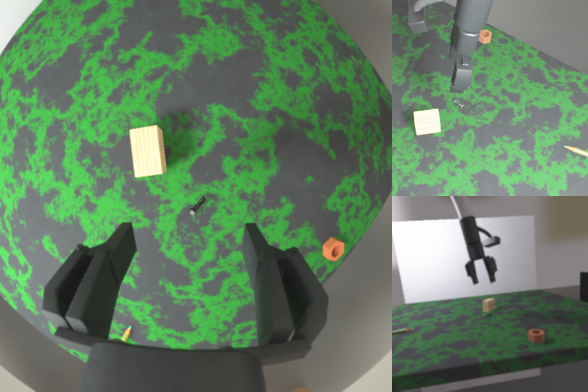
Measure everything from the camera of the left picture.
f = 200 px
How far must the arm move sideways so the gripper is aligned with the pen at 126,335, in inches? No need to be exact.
Left 5 inches.
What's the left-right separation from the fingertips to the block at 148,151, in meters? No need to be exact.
Left 0.04 meters.
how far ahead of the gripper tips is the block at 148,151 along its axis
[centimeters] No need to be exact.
Roughly 8 centimeters.
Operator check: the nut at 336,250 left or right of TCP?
Right.
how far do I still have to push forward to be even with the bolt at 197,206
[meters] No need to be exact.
Roughly 0.11 meters.
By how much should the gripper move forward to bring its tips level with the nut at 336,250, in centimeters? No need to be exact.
Roughly 11 centimeters.
